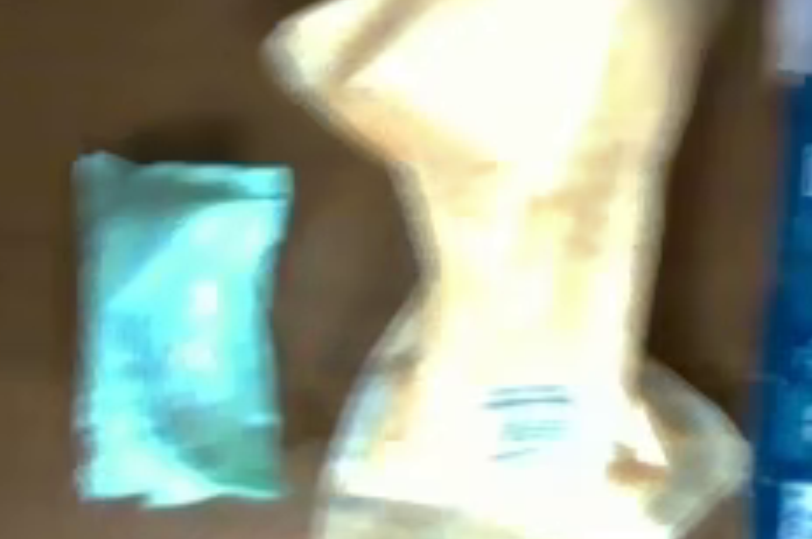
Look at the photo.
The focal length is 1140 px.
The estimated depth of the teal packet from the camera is 14.5 inches.
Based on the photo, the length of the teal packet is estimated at 4.6 inches.
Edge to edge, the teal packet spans 2.3 inches.
